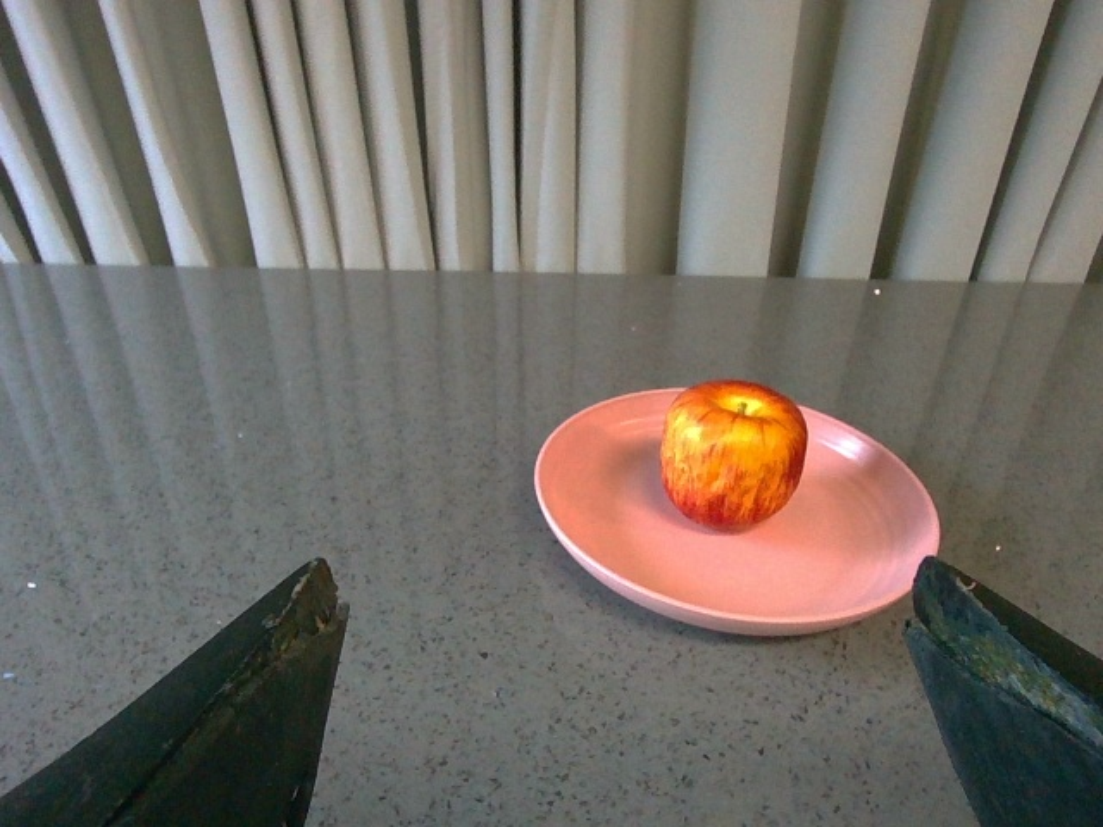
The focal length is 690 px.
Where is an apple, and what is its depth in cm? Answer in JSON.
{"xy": [733, 452], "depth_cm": 30.8}
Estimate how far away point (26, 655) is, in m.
0.276
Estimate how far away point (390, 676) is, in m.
0.269
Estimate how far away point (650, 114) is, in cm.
65.5
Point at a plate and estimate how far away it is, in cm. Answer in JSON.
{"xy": [810, 578], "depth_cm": 31.5}
